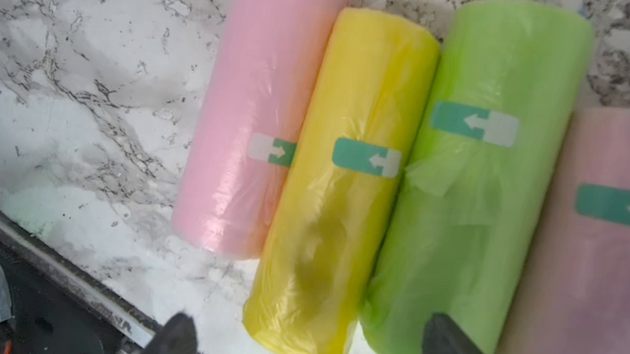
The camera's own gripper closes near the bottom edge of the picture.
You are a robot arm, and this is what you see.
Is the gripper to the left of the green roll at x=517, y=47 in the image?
Yep
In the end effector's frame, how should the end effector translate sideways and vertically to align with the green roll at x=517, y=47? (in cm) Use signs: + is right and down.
7.2, -5.9
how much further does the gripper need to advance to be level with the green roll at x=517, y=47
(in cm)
5.7
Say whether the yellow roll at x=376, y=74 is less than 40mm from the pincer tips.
Nope
